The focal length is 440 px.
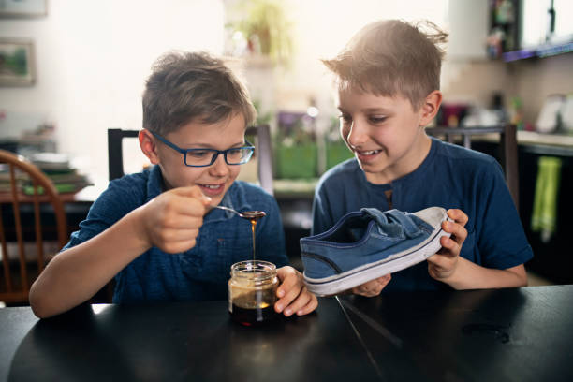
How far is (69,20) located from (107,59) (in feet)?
1.46

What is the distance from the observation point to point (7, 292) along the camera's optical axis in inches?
68.3

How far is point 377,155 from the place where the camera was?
3.53ft

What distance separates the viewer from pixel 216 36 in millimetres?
3699

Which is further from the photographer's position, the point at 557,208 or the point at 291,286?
the point at 557,208

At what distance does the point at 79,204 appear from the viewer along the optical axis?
1.97 metres

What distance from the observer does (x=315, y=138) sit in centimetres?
339

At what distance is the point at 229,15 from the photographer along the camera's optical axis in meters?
3.53

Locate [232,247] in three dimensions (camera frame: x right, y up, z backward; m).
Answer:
(-0.14, -0.14, -1.11)

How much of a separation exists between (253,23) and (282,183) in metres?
1.28

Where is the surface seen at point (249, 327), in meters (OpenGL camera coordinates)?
(-0.06, -0.21, -0.67)

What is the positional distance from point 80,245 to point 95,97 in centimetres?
339

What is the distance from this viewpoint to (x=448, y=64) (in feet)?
13.0

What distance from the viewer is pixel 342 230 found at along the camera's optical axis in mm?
802

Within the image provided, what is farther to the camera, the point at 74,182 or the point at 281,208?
the point at 281,208

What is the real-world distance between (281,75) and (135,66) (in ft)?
4.11

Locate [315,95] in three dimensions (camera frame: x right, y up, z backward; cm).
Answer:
(25, 81, -371)

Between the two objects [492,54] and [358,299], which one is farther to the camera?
[492,54]

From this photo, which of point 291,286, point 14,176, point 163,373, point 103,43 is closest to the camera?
point 163,373

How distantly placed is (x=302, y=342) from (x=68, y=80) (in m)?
3.85

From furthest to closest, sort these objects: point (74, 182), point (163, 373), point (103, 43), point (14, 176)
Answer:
point (103, 43)
point (74, 182)
point (14, 176)
point (163, 373)

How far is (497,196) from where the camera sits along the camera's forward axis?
108cm

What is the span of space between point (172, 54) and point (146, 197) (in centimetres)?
35
